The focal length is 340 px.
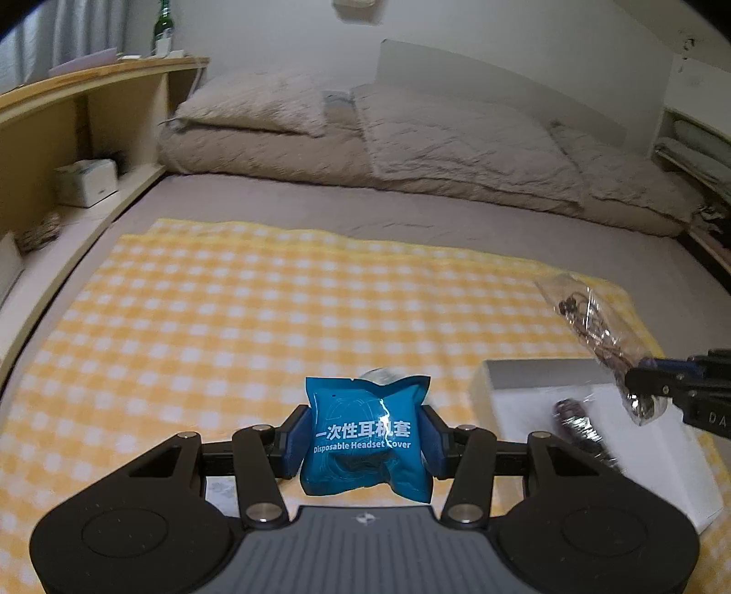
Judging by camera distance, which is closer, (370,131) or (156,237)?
(156,237)

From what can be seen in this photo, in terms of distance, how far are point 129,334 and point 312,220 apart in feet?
1.321

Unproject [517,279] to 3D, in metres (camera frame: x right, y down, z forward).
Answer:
(0.276, -0.098, 0.574)

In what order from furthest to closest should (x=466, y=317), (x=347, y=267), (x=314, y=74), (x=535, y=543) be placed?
(x=314, y=74) > (x=347, y=267) > (x=466, y=317) > (x=535, y=543)

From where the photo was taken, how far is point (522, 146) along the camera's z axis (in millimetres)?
852

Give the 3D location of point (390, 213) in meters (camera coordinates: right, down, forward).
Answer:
(0.052, -0.255, 0.697)

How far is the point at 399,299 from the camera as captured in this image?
1.602 ft

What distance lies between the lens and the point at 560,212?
35.30 inches

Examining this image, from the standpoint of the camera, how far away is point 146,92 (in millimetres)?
549

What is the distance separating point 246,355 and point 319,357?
3.30 inches

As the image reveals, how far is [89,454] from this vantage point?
223 mm

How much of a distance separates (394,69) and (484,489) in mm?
1234

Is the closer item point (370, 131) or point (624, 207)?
point (370, 131)

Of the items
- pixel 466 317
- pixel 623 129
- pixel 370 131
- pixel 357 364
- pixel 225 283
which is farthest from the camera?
pixel 623 129

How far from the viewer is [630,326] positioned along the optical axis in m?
0.536

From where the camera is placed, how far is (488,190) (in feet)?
2.742

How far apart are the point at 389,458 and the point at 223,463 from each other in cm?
6.6

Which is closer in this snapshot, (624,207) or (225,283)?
(225,283)

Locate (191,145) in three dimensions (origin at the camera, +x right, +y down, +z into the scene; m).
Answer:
(-0.425, -0.458, 0.660)

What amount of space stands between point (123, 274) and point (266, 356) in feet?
0.889

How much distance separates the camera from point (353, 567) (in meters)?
0.047

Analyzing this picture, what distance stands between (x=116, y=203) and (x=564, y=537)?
2.522 feet

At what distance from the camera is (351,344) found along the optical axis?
413mm
